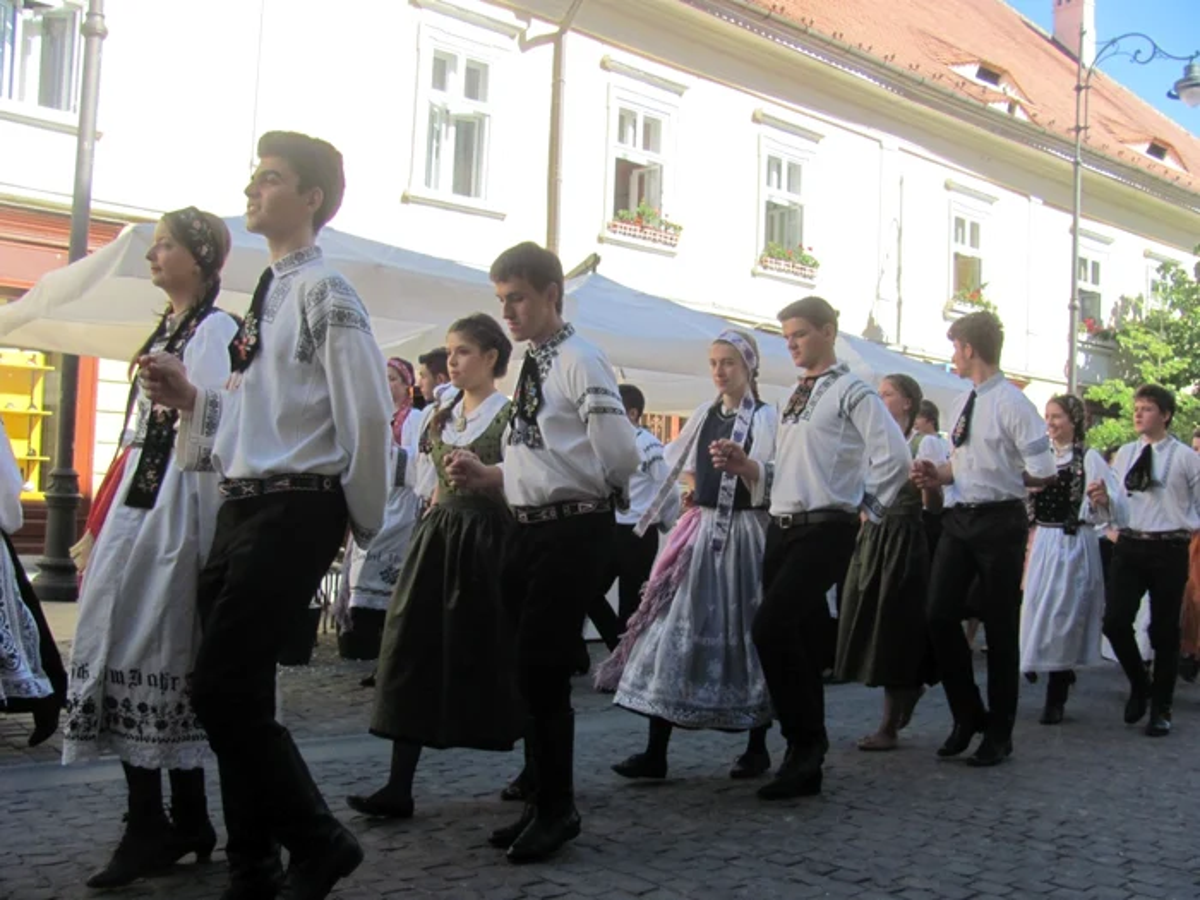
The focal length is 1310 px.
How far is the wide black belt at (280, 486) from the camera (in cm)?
325.6
